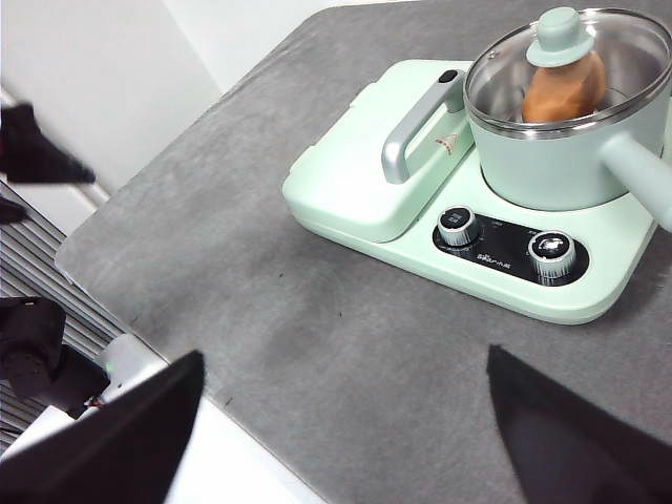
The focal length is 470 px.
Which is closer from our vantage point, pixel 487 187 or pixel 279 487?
pixel 279 487

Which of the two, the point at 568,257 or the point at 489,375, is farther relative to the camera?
the point at 568,257

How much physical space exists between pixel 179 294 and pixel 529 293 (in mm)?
440

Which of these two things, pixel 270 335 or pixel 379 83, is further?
pixel 379 83

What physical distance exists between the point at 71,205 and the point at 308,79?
3.097ft

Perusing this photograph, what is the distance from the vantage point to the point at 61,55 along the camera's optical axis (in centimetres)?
127.4

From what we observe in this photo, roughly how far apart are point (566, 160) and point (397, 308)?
206mm

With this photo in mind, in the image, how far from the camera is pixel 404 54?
2.600ft

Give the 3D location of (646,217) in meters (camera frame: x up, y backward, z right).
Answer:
(0.025, -0.370, 0.235)

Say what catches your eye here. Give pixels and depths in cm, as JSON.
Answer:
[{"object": "potato", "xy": [562, 87], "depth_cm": 37.6}]

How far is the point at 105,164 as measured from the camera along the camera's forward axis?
4.779ft

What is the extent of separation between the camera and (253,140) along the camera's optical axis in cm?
80.8

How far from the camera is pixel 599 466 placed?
0.076 m

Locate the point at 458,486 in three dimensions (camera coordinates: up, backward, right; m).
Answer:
(-0.175, -0.352, 0.084)

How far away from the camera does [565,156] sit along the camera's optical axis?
14.02 inches

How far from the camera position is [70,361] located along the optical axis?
516 mm

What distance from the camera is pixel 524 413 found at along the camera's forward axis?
9.9cm

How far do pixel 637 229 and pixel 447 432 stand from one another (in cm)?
21.7
